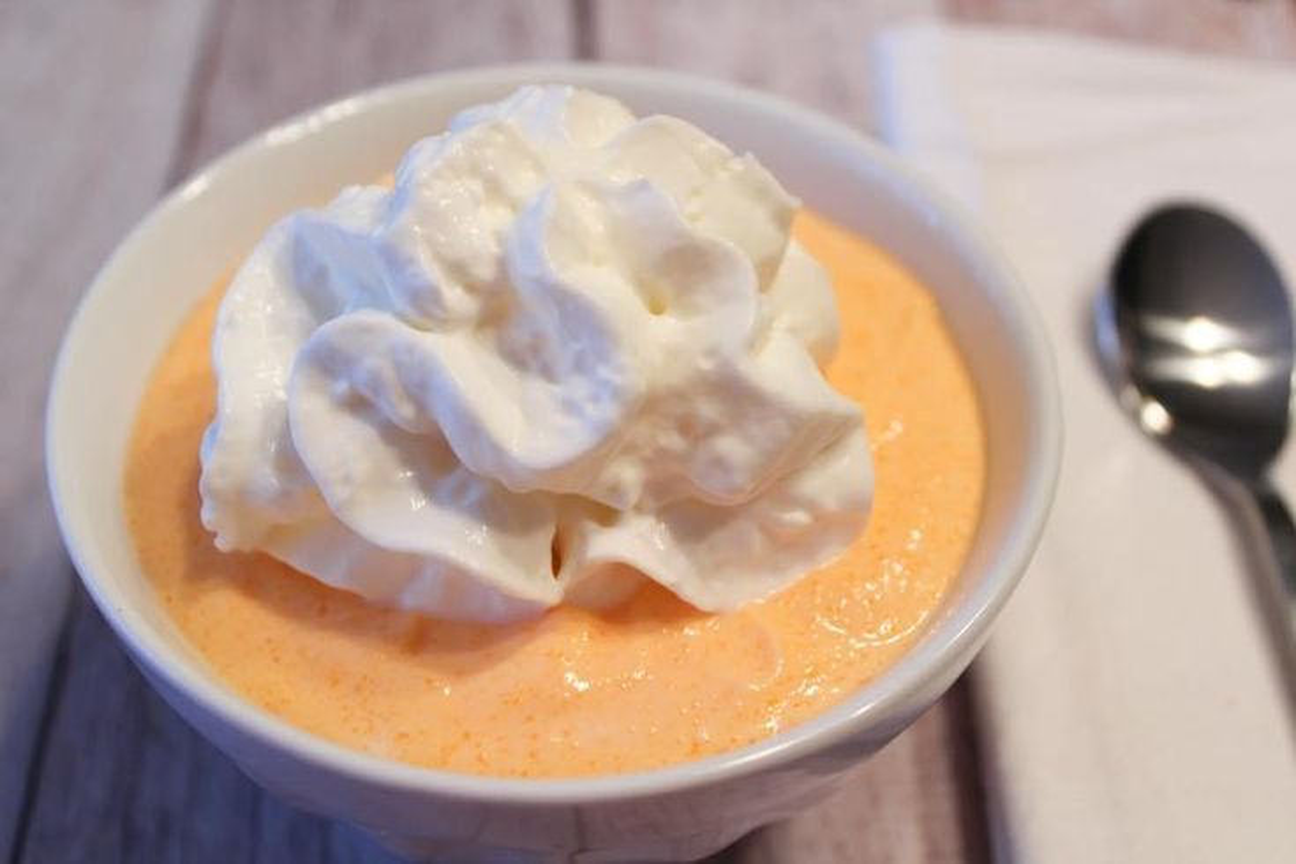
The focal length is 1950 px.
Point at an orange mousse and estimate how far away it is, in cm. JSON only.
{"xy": [577, 651], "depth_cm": 22.5}
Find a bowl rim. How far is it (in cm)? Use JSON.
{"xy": [667, 776], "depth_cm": 20.3}
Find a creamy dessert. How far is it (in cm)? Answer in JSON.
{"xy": [556, 455], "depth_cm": 22.0}
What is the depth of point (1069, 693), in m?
0.265
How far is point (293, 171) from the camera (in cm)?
28.5
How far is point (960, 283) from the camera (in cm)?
26.9
